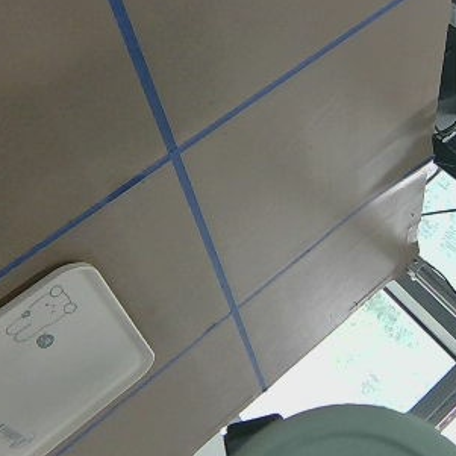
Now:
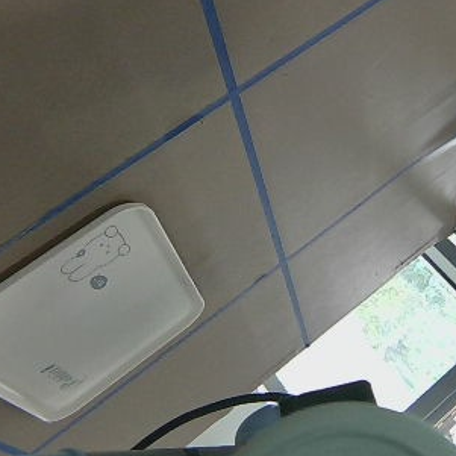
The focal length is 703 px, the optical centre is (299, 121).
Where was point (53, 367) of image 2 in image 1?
[2, 427]
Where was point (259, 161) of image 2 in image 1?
[204, 215]
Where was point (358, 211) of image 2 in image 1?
[307, 257]
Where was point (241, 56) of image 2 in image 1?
[180, 120]
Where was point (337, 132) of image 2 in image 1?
[280, 184]
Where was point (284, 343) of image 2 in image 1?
[240, 389]
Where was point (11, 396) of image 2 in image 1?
out of view
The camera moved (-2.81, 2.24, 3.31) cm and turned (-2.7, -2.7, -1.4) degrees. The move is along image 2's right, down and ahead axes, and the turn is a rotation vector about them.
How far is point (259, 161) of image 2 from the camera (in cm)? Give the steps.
Same point in image 1: (204, 215)
Lens distortion: small
Corrected for the turn = (204, 215) rotated by (2.7, 2.7, 1.4) degrees = (236, 179)
Shift in x = 236 - 259 = -23 px
Pixels from centre = 236 - 299 = -63 px
Depth = (focal length × move right - pixels from centre × move ahead) / shift = (703 × (-2.81) - (-63) × 3.31) / (-23) = (-1975.43 - (-208.53)) / (-23) = -1766.9 / (-23) = 76.8 cm
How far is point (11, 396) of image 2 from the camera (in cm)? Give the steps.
Same point in image 1: out of view, so can't triangulate
Estimated depth ≈ 73.7 cm
